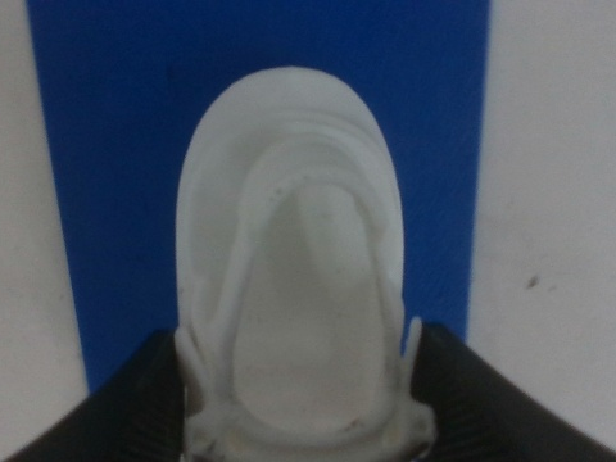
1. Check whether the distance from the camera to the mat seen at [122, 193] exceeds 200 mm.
no
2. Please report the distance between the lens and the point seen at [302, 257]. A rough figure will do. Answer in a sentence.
In this image, the depth of the point seen at [302, 257] is roughly 143 mm.
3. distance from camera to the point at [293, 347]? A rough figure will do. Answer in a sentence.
Looking through the camera, the point at [293, 347] is about 143 mm away.
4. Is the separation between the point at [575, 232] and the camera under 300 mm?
yes
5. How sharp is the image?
Soft and somewhat blurry.
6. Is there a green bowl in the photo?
No, there is no green bowl in view.
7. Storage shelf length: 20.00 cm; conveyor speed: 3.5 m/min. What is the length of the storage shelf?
The storage shelf is 20.00 cm long.
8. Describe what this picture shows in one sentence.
A pale, rounded object with a raised rim sits between dark gripper fingers, above a blue rectangular area on a whitish surface.
